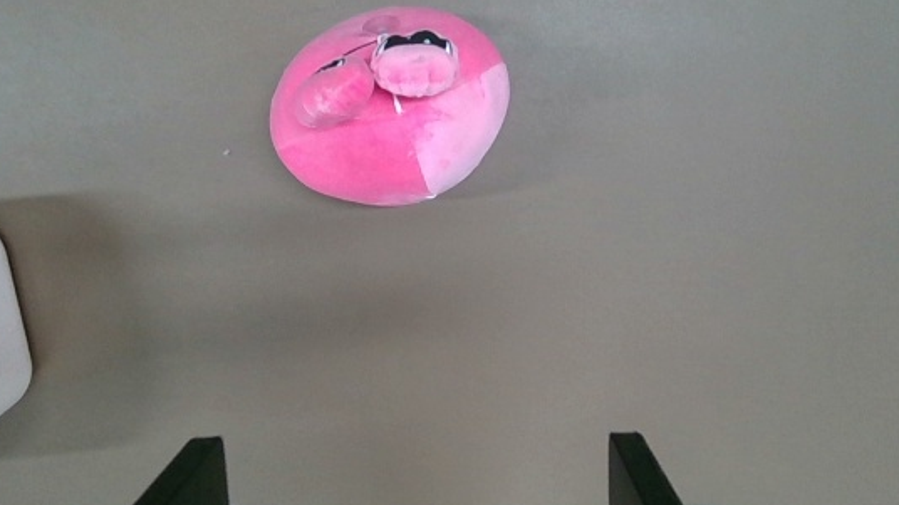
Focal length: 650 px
Question: Say the move that gets the fingers lined up with the toy at <388, 108>. Reply in plain English.
Answer: Aiming the tool tip at the toy at <388, 108> without moving forward requires 4 centimetres to the left and 10 centimetres up.

Question: What depth would a depth sensor at the camera report for the toy at <388, 108>? Reply in plain English.
Answer: The distance between the lens and the toy at <388, 108> is 44 centimetres.

